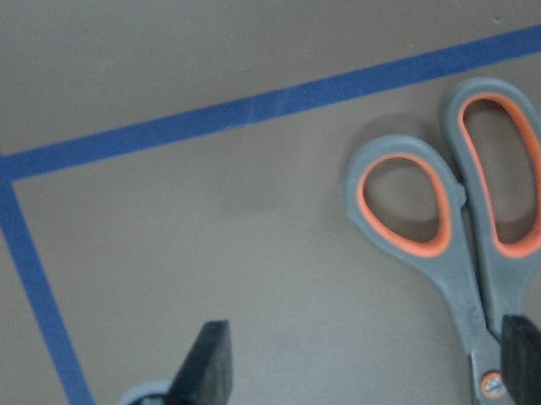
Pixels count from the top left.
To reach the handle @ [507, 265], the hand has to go right.
